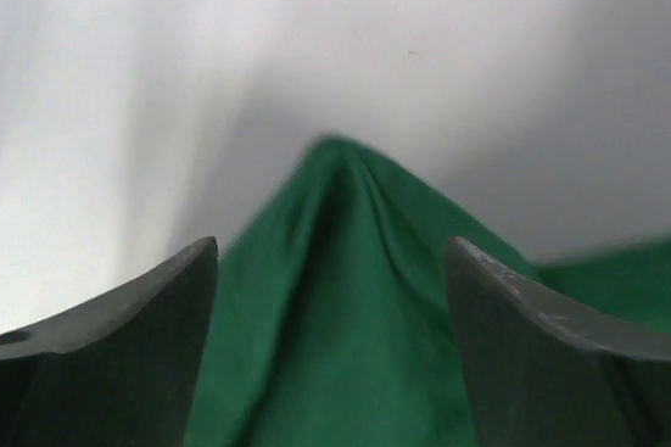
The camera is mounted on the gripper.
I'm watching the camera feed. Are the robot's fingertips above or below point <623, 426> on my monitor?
above

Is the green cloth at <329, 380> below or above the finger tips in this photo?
below

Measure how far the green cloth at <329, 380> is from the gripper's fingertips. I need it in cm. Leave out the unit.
17.5

